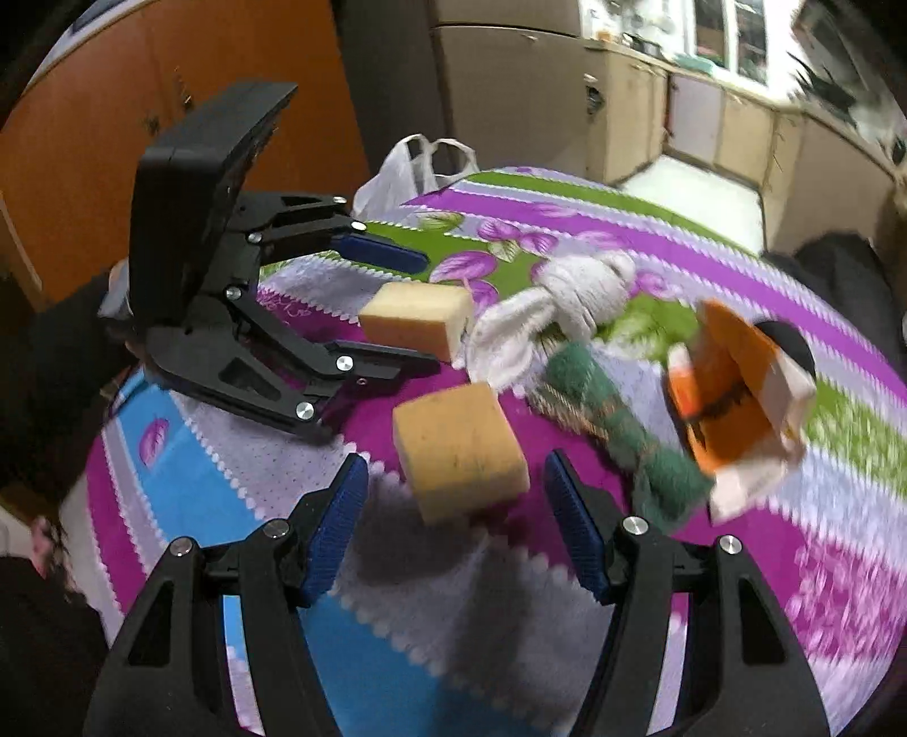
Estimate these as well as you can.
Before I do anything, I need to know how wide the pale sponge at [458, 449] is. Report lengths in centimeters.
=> Around 4.1 centimeters, I'd say.
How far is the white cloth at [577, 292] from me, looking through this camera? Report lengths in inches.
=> Around 6.2 inches.
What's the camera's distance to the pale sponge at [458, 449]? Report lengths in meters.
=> About 0.118 meters.
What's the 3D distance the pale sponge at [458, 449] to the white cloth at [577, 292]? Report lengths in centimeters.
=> Estimated: 9.5 centimeters.
